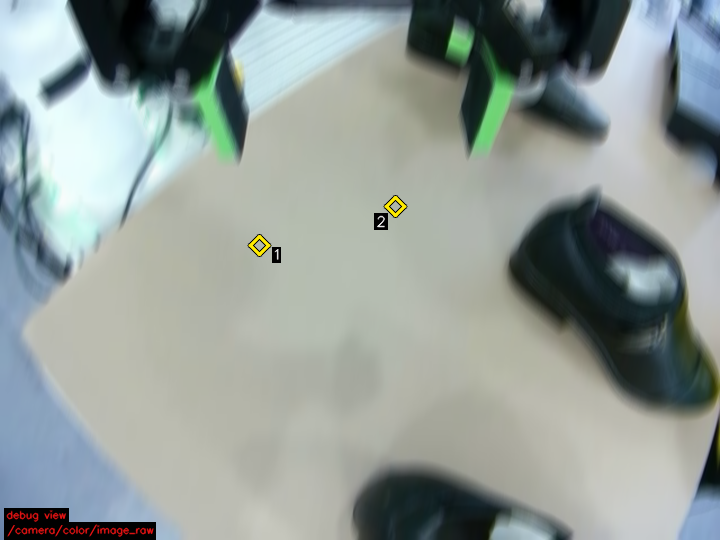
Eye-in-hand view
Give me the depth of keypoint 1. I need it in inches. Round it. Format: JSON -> {"answer_in": 13}
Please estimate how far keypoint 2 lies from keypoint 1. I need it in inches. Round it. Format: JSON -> {"answer_in": 5}
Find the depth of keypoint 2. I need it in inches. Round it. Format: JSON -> {"answer_in": 14}
